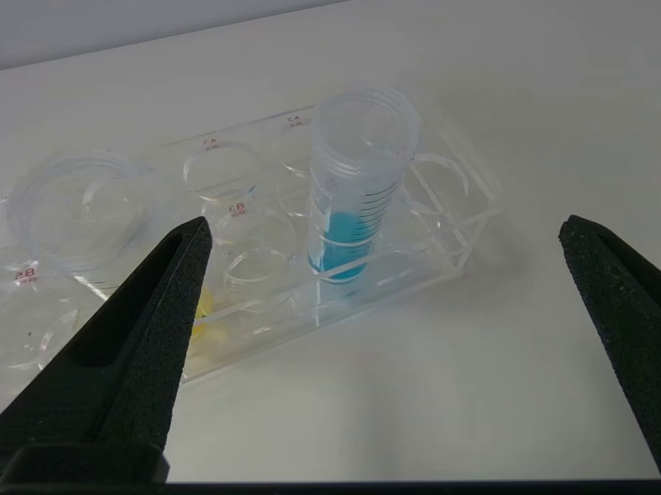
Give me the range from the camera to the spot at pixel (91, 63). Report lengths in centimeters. approx. 32 cm
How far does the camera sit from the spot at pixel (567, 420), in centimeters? approx. 20 cm
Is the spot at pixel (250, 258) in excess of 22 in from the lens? no
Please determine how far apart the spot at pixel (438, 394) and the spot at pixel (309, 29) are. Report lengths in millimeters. approx. 289 mm
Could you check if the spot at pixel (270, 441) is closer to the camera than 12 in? yes
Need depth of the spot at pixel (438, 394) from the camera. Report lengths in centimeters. approx. 21 cm
